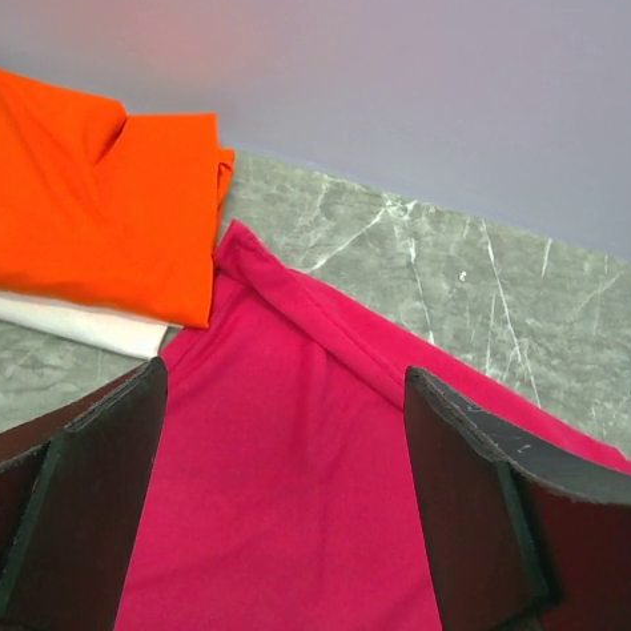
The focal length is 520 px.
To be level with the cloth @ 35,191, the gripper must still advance 0.243 metres.
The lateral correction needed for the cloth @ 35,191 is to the left.
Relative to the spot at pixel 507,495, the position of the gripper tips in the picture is higher.
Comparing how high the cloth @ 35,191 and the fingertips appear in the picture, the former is higher.
